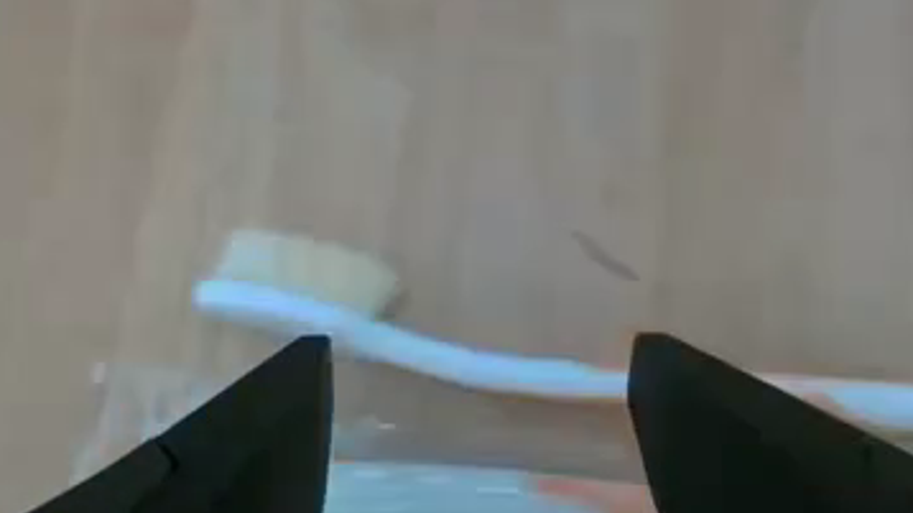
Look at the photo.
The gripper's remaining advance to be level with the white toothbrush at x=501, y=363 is 2.9 centimeters.
